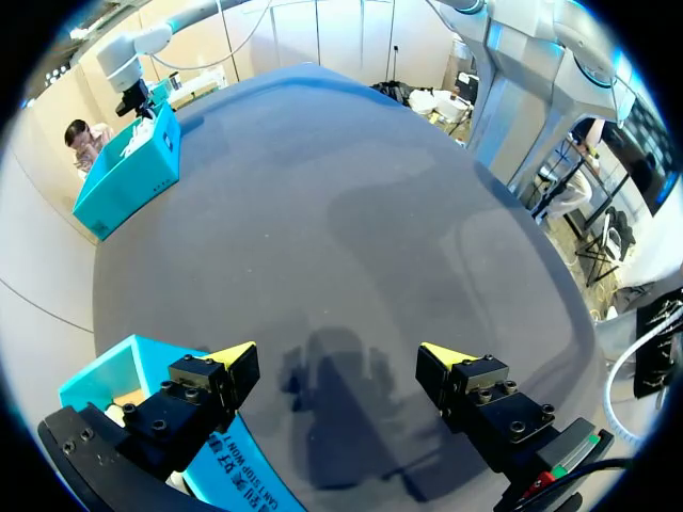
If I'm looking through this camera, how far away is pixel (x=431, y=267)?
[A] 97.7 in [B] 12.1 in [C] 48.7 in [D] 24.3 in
B

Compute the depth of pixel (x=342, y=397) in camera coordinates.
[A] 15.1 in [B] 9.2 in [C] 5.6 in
B

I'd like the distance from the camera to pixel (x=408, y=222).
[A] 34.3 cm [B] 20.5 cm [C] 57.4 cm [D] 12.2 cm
A

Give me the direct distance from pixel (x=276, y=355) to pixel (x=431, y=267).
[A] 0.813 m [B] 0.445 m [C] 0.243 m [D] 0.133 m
C

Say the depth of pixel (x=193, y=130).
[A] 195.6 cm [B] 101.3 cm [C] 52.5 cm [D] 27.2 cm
C

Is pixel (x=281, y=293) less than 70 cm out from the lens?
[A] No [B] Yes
B

